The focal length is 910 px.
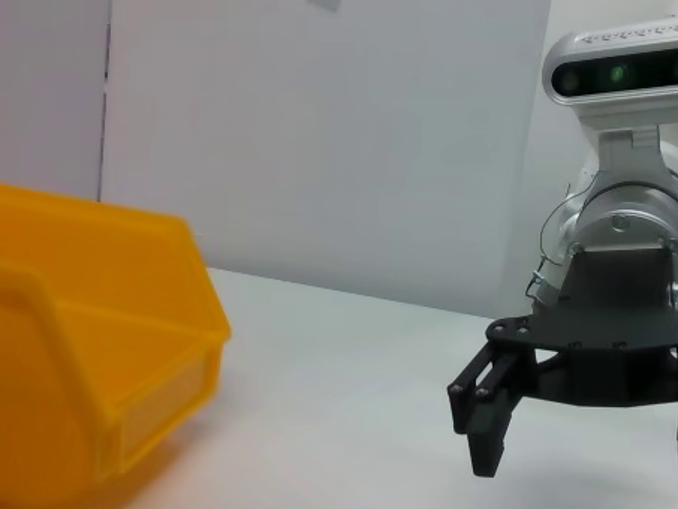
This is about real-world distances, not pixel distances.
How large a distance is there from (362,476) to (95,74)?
0.528m

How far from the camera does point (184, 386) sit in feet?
1.592

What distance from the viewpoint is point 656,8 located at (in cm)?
244.2

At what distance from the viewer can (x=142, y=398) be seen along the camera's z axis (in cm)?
43.5

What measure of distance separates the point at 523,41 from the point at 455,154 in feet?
0.392

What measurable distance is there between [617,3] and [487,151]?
180.9cm

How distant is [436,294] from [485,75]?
21.5 cm

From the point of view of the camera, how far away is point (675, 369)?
350 millimetres

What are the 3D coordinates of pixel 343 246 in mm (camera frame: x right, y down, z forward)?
(4, -8, 896)

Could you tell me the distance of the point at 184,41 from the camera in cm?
87.3

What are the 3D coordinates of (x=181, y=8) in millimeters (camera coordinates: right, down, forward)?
(-146, -230, 866)

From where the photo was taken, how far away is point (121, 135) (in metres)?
0.905

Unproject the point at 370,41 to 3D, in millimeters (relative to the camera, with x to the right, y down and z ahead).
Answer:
(29, -198, 848)

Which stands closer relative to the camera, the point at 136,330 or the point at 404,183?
the point at 136,330

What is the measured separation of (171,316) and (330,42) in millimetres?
412

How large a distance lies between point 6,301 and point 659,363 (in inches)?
10.70

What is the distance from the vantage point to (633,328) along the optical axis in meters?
0.364

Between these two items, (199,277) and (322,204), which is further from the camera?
(322,204)

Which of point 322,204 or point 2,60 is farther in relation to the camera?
point 322,204

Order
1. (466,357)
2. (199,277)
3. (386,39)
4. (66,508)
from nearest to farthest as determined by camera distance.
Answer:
(66,508), (199,277), (466,357), (386,39)

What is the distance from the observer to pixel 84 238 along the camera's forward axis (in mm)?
531

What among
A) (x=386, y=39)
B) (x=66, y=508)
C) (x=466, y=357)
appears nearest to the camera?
(x=66, y=508)

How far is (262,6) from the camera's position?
0.855 m
